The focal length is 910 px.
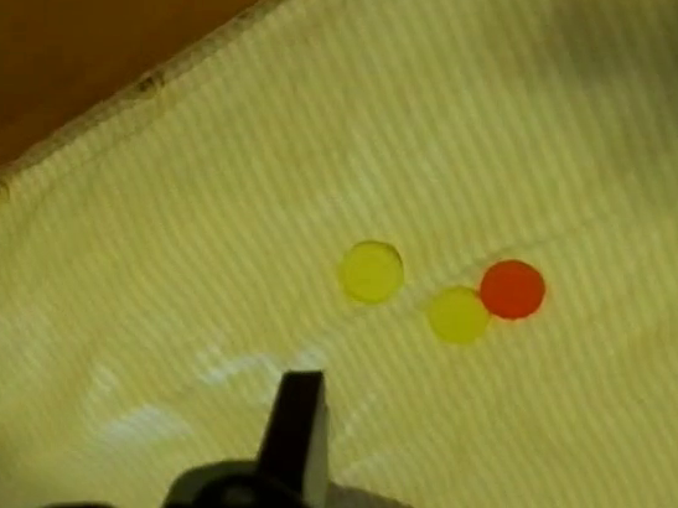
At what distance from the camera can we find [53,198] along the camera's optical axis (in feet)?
1.67

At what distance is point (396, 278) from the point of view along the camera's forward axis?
47.1 cm

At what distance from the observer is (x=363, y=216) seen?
460 mm

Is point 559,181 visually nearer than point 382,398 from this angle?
Yes

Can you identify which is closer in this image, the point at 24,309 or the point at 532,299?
the point at 532,299

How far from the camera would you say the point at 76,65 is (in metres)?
0.36

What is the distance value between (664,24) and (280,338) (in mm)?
255

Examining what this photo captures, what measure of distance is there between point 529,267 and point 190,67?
0.637 feet

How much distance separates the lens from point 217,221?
48.2cm

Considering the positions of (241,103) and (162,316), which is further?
(162,316)

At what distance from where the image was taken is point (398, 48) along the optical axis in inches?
16.59

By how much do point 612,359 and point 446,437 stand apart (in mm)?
106

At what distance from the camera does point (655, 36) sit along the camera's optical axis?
1.269ft

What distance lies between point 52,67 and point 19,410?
0.29 m

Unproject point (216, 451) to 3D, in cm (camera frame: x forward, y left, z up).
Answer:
(56.1, 7.5, -12.2)

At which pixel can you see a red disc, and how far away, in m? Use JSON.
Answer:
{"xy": [512, 288], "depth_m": 0.456}

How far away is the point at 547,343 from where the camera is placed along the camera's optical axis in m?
0.46

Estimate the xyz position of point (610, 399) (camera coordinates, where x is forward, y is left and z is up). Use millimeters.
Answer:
(465, -142, -76)
